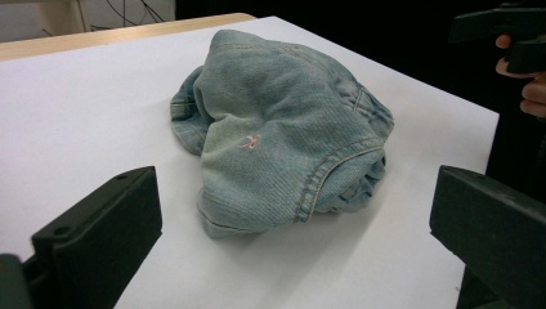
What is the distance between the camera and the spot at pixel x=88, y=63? 37.5 cm.
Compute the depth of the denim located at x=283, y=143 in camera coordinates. 19.6 cm.
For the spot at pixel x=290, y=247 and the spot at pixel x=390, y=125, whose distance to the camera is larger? The spot at pixel x=390, y=125.
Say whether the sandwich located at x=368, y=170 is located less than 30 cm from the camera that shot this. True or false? Not in frame.
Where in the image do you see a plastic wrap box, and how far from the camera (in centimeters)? Not visible.
